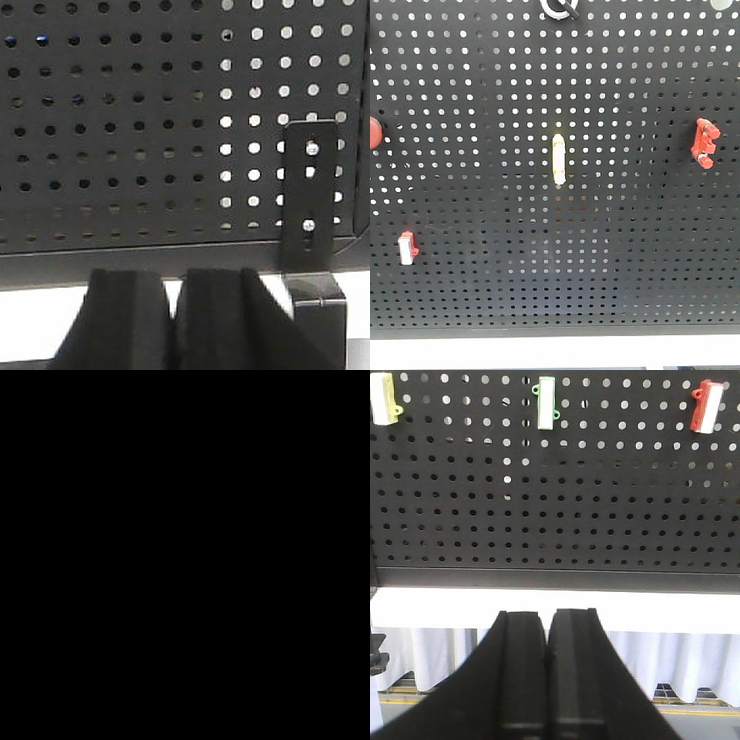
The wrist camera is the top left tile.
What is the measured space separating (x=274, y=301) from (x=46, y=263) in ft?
0.967

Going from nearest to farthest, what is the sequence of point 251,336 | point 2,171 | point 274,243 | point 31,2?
1. point 251,336
2. point 31,2
3. point 2,171
4. point 274,243

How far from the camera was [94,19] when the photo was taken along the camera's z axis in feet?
1.096

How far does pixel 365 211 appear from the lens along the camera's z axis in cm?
38.2

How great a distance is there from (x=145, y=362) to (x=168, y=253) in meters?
0.300

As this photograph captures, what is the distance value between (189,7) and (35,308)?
0.189 m

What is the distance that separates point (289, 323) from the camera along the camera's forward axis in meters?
0.095

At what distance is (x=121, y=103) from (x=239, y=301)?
0.260 metres

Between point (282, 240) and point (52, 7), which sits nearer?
point (52, 7)

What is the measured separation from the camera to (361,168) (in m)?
0.372

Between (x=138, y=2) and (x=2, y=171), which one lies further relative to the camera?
(x=2, y=171)

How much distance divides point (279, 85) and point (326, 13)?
0.044 meters

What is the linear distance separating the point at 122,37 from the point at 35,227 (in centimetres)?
11.9

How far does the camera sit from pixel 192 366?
86 mm

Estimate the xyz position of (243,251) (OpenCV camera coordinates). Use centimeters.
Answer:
(3.4, 3.9, 38.9)

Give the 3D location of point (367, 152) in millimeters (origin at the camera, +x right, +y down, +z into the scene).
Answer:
(102, -18, 369)

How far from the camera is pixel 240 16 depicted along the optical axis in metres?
0.338

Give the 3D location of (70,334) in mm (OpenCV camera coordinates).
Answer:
(-16, 21, 95)

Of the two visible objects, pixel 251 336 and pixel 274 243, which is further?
pixel 274 243

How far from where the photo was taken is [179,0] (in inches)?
13.16

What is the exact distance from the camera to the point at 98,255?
1.253ft

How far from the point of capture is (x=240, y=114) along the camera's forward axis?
35.8cm

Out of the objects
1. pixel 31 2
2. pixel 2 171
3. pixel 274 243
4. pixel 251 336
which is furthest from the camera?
pixel 274 243
